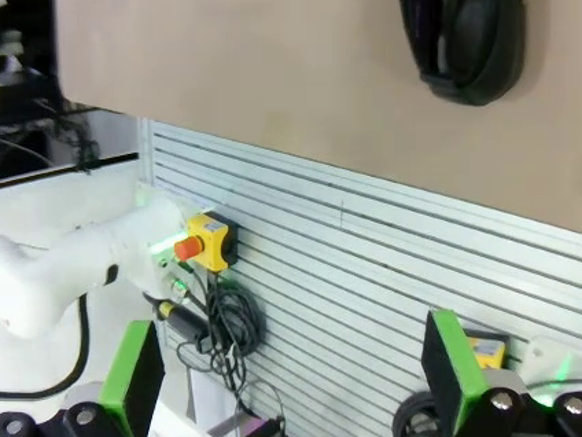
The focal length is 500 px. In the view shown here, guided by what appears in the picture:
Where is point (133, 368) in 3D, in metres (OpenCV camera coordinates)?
(-0.037, 0.036, 0.112)

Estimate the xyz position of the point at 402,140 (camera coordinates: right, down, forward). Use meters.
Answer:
(0.101, -0.069, 0.436)

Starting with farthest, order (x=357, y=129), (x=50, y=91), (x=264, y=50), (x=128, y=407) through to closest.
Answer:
(x=50, y=91) → (x=264, y=50) → (x=357, y=129) → (x=128, y=407)

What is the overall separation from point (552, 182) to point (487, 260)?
21.7 cm

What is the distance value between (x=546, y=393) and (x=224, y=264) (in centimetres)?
55.5

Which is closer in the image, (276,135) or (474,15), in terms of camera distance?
(474,15)

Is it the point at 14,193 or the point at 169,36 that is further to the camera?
the point at 14,193

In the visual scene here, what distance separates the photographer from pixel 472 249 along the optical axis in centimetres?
56.3

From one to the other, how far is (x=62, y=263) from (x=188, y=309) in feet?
1.032

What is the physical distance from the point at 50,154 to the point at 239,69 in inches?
137.36

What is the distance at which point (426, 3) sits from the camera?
1.027ft

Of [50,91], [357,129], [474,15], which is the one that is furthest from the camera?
[50,91]

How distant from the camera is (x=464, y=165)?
15.81 inches

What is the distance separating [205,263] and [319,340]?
0.768 ft

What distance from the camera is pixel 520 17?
0.292 meters

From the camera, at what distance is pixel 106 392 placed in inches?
4.03

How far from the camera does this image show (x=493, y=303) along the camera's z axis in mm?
562

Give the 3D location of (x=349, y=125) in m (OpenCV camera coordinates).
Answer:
(0.056, -0.089, 0.471)

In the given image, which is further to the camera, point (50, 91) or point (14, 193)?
point (50, 91)

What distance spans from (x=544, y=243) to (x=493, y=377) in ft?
1.473

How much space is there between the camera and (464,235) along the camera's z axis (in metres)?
0.565

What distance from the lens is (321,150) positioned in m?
0.503

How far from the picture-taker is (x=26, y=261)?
74.0 cm
